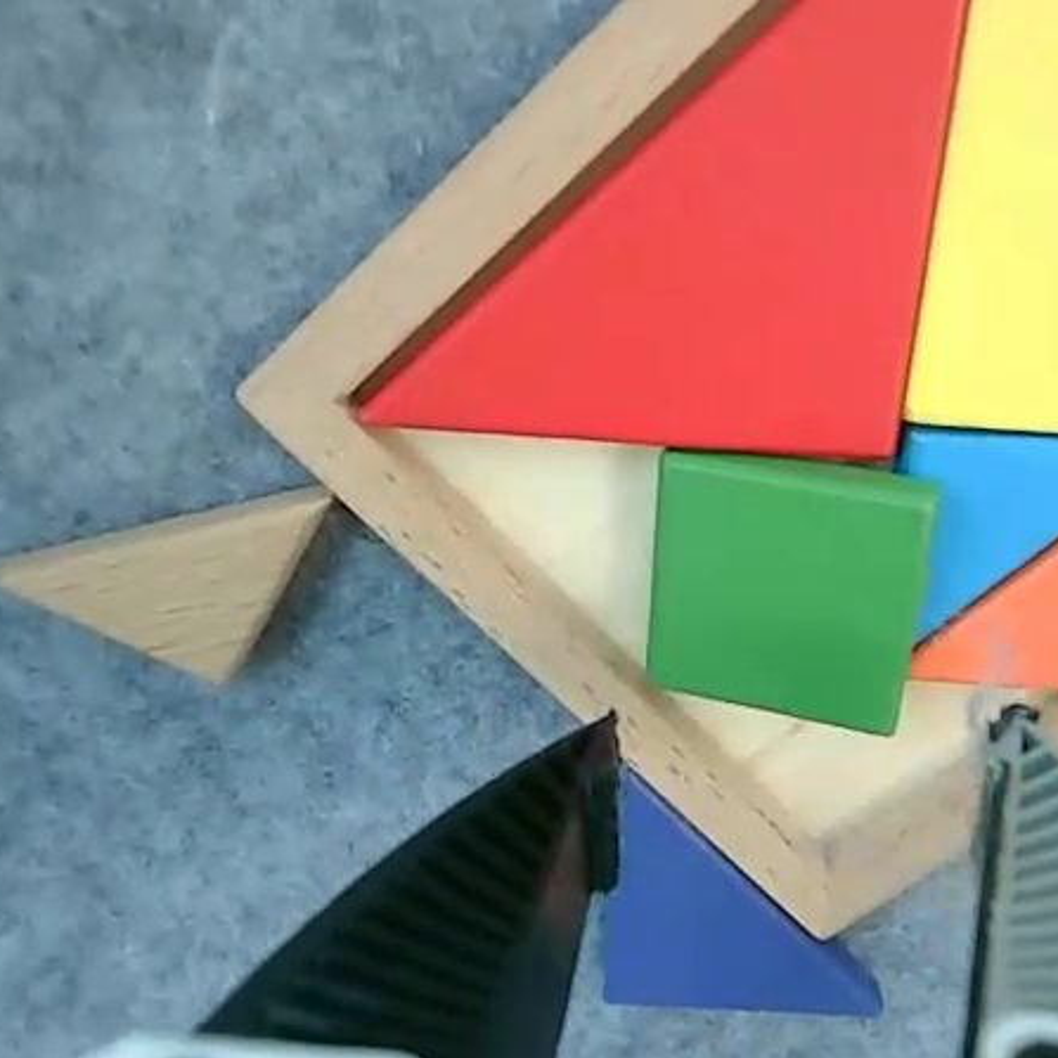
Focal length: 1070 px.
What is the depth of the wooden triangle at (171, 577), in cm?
14.9
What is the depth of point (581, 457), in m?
0.144
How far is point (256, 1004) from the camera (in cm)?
8.1
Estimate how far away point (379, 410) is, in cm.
13.3
